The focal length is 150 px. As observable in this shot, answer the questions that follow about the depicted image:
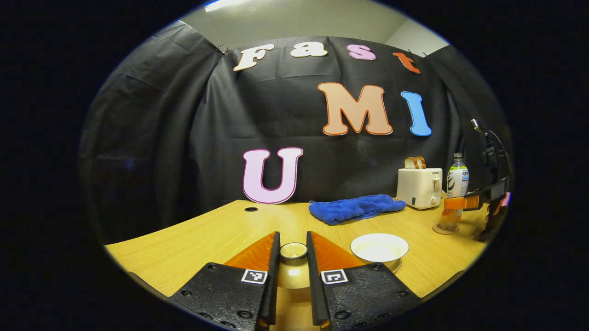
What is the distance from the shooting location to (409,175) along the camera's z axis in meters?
0.542

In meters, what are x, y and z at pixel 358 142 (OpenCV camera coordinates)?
(0.330, -0.148, 0.722)

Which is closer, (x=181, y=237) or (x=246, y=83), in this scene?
(x=181, y=237)

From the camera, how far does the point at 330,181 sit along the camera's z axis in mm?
751

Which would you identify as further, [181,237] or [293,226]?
[293,226]

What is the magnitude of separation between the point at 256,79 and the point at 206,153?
610 millimetres

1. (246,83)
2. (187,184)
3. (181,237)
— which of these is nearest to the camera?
(181,237)

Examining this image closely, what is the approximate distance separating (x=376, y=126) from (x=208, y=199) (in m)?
1.032

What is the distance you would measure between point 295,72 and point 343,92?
333mm

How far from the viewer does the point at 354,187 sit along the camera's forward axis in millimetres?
737

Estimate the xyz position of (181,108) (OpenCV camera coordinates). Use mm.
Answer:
(-658, -385, 588)

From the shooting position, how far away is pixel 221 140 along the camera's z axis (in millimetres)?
763

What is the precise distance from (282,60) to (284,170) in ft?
2.770

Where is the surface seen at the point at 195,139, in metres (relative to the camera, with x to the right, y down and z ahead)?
(-0.565, -0.180, 0.675)

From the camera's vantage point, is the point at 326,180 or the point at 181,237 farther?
the point at 326,180

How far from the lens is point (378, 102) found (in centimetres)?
69.3

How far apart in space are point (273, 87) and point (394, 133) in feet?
2.579

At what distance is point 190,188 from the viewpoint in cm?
65.6

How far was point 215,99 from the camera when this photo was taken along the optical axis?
75.0 cm

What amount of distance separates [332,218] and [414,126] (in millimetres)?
851

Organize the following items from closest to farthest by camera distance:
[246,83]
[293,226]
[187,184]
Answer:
1. [293,226]
2. [187,184]
3. [246,83]

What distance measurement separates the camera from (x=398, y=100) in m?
0.690

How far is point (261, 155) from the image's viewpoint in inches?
30.30
